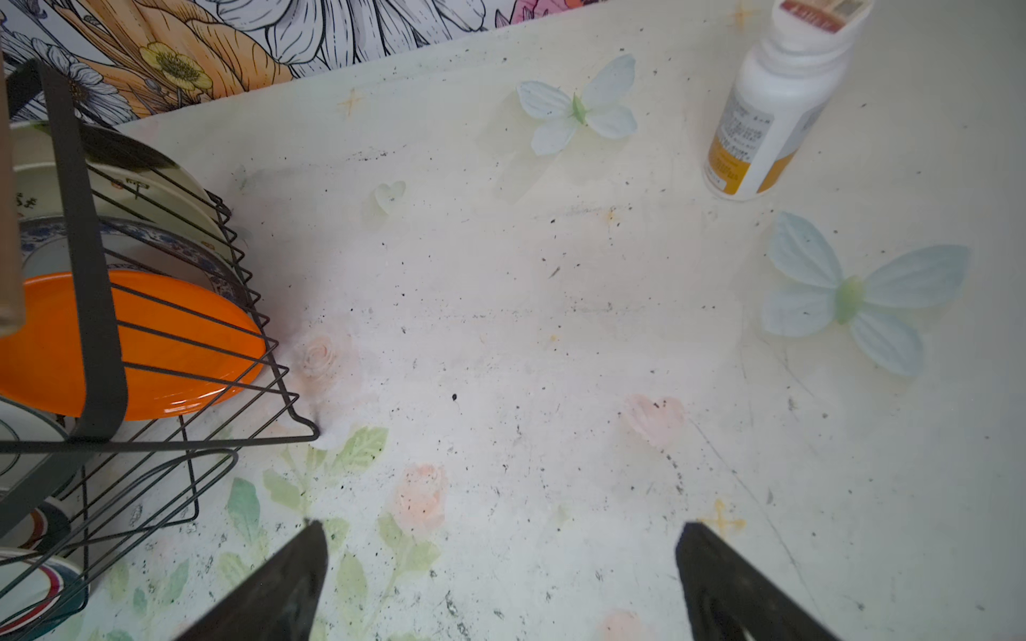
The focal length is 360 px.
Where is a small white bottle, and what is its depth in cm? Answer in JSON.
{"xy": [796, 63], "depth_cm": 17.3}
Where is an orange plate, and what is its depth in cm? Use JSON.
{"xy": [179, 397], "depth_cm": 29.6}
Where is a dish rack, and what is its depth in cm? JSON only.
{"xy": [165, 463], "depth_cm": 32.5}
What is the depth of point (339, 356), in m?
0.315
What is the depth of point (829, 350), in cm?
22.3
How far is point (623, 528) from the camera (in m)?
0.227
